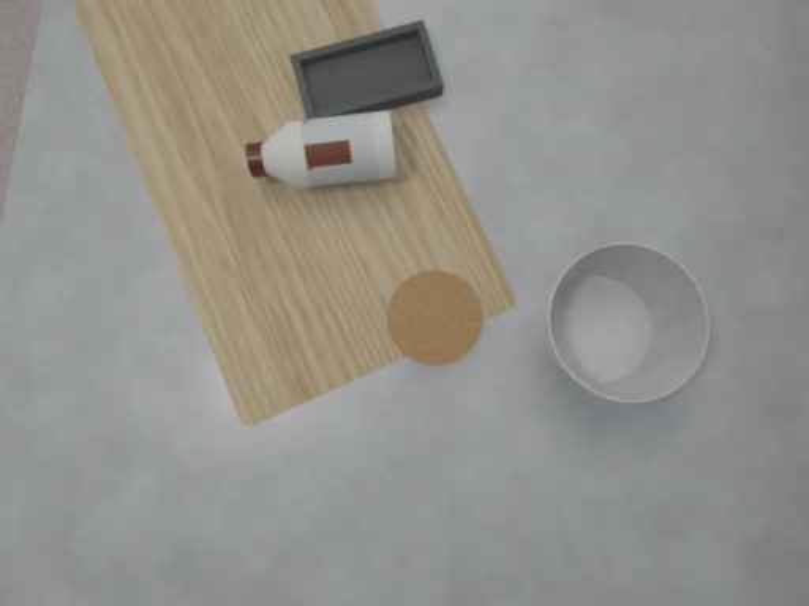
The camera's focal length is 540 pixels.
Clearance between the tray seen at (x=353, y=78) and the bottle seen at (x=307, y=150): 0.7cm
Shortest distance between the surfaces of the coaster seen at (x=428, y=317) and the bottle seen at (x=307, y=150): 8.7cm
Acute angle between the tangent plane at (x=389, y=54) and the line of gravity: 89 degrees
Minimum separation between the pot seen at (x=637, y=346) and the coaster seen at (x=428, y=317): 5.3cm
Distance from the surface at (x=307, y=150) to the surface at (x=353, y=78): 10.9cm
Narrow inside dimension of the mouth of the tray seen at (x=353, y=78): 5.3cm
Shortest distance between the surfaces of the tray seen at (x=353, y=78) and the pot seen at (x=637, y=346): 20.4cm
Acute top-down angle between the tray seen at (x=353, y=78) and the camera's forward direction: 78 degrees
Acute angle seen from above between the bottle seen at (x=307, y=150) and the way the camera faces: 87 degrees
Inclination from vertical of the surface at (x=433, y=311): 90 degrees
